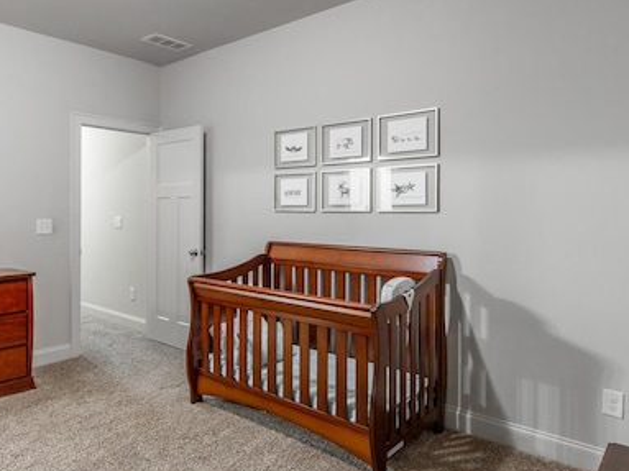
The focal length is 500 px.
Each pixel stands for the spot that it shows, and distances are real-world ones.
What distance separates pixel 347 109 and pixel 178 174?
5.23 feet

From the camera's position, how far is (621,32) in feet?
7.86

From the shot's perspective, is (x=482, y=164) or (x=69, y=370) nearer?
(x=482, y=164)

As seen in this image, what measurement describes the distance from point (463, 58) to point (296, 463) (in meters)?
2.22

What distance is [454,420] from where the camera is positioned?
2884 millimetres

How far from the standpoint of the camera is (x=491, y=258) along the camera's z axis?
2743 mm

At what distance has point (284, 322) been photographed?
2530 millimetres

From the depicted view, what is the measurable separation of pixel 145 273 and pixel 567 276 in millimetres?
3393

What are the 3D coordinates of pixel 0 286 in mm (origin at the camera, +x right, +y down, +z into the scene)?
(-1926, 318, 2816)

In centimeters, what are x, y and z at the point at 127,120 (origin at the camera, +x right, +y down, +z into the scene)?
(-161, -98, 403)

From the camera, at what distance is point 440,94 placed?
2.86 metres

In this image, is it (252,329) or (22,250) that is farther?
(22,250)

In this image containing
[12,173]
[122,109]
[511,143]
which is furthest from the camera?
[122,109]

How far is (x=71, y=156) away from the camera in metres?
3.64

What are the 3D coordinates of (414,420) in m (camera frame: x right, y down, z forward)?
(0.47, 0.90, 2.57)

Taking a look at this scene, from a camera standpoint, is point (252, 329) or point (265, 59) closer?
point (252, 329)

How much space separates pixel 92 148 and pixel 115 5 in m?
2.46

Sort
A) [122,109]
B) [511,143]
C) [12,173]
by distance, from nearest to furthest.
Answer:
[511,143] → [12,173] → [122,109]

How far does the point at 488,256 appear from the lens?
9.02 feet

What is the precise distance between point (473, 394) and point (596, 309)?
0.75 m

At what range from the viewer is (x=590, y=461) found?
253 cm

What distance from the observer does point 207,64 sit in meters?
3.96

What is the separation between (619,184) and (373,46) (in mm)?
1494
